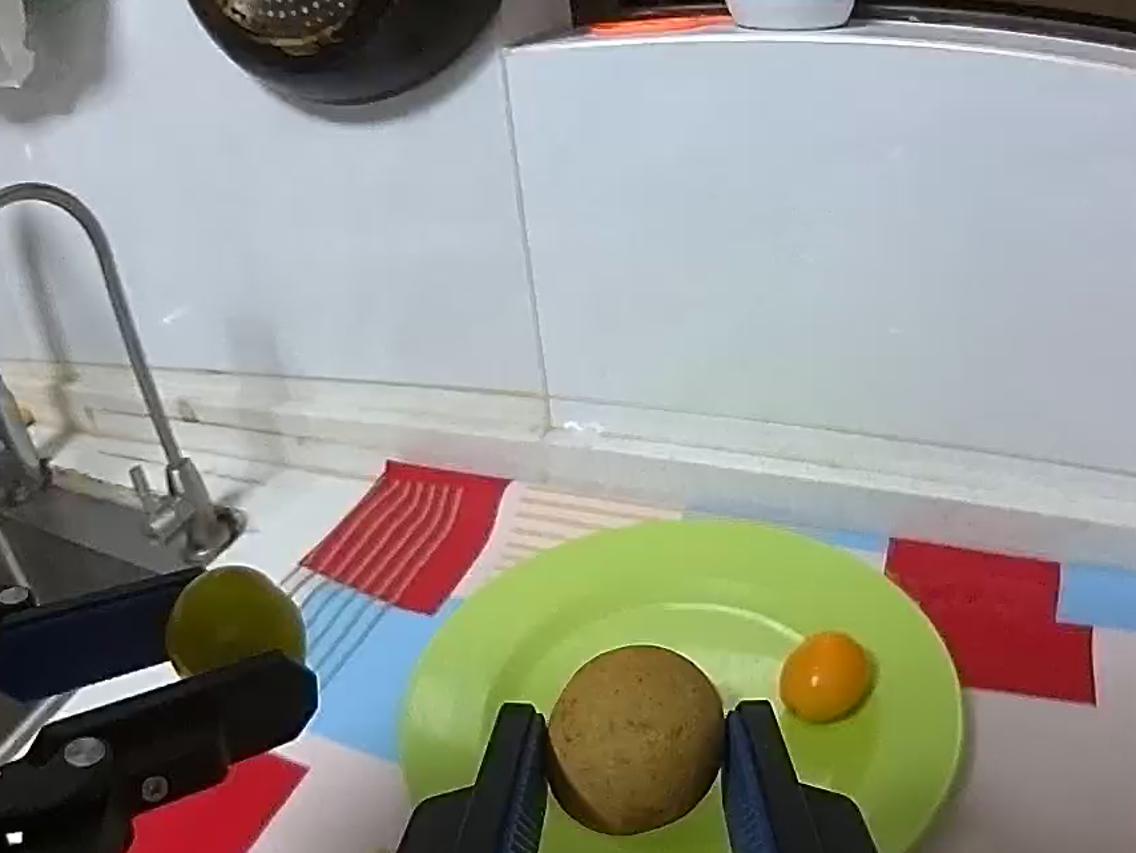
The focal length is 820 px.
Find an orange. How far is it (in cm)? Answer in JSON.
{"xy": [824, 680], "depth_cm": 29.8}
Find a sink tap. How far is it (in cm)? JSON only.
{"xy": [189, 511], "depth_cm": 45.9}
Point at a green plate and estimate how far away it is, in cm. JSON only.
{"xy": [728, 596], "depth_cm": 36.8}
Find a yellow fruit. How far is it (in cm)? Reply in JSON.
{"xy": [233, 614], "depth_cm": 14.4}
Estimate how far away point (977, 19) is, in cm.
30.6
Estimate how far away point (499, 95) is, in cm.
34.7
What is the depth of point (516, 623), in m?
0.359
